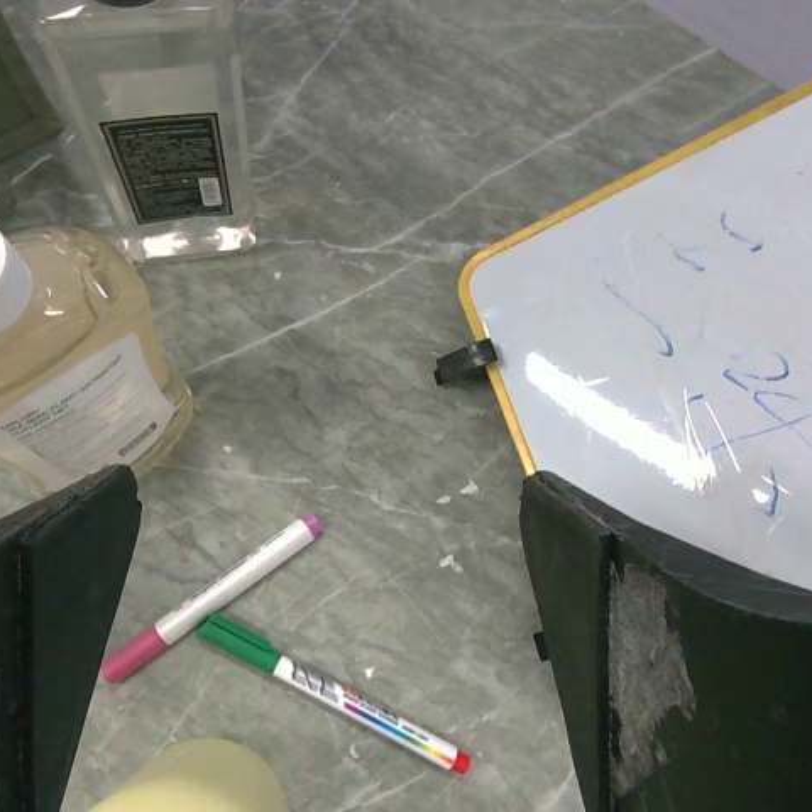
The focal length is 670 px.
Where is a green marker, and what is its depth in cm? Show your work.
Pixel: (219, 630)
Edges: (204, 622), (468, 767)
Apparent span = √((468 - 204)² + (767 - 622)²) = 301 px
True span ≈ 14.0 cm
Depth = focal length × true span / apparent span = 670 × 14.0 / 301 = 31.2 cm
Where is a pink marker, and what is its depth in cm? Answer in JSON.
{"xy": [261, 562], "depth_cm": 32.8}
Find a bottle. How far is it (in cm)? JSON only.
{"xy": [21, 356], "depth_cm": 20.4}
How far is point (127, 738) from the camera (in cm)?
30.5
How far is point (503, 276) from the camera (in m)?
0.355
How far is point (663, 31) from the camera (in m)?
0.486
